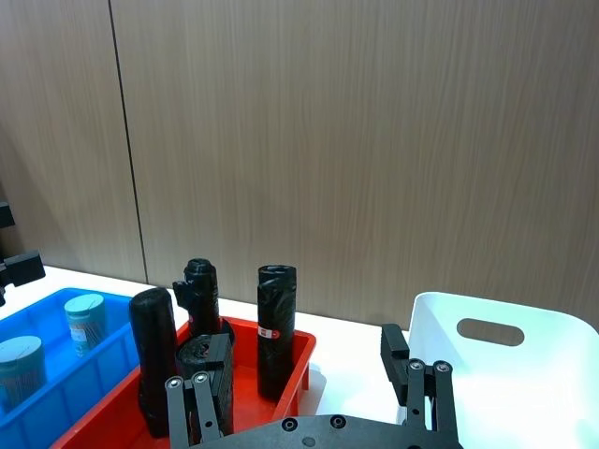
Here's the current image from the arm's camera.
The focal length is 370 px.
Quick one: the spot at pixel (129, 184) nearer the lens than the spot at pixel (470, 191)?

No

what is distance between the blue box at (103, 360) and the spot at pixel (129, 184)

About 35.0 cm

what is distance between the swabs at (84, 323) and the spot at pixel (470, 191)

About 56.3 cm

